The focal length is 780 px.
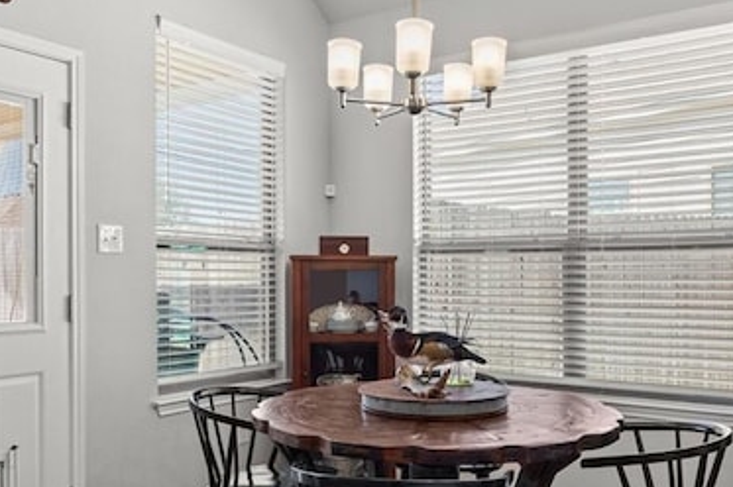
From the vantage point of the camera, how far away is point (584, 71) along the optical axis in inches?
157

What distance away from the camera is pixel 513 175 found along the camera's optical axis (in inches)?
166

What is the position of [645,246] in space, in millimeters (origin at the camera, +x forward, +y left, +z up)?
(3756, -1348, -17)

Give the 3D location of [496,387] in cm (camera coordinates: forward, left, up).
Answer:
(266, -45, -50)

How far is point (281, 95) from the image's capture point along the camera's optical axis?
4.54 metres

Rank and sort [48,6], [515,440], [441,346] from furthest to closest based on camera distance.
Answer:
[48,6] > [441,346] > [515,440]

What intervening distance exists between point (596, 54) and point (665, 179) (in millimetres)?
739

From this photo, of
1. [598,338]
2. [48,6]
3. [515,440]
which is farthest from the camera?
[598,338]

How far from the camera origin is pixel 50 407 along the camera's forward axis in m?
3.20

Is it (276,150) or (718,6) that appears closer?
(718,6)

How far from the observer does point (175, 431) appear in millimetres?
3775

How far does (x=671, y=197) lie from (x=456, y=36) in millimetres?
1493

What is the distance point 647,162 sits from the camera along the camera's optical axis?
378 cm

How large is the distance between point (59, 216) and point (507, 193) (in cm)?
227

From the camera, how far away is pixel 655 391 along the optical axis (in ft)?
12.2

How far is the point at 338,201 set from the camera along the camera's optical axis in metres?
4.81

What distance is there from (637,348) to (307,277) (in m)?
1.74

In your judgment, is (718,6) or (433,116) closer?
(718,6)

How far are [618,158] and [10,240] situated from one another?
2.81 m

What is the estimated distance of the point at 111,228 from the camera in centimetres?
349

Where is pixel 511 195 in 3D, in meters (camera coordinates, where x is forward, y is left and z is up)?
(4.21, -0.78, 0.26)

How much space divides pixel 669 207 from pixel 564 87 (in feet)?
2.73

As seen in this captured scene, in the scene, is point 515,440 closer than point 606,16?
Yes
